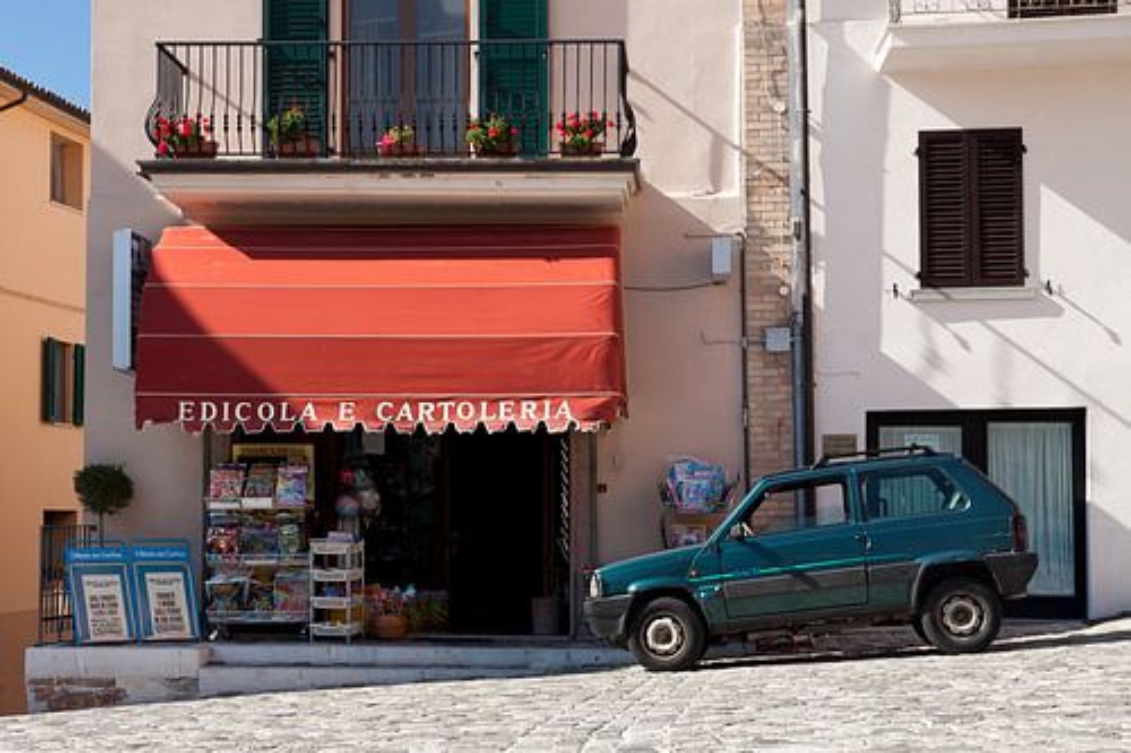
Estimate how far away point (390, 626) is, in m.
17.83
